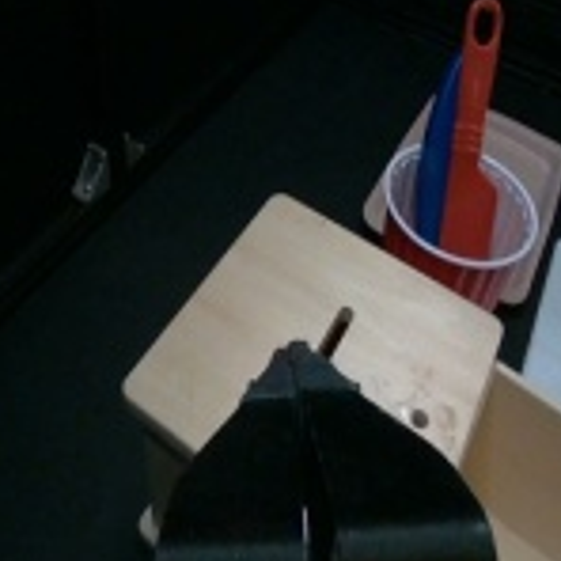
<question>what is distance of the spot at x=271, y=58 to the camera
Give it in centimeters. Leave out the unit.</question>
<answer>69.4</answer>
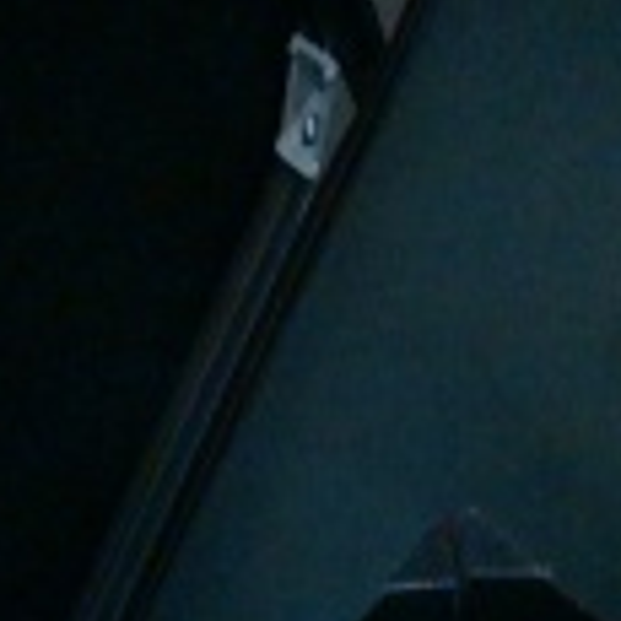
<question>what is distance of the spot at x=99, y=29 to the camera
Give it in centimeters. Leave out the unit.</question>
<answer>24.6</answer>
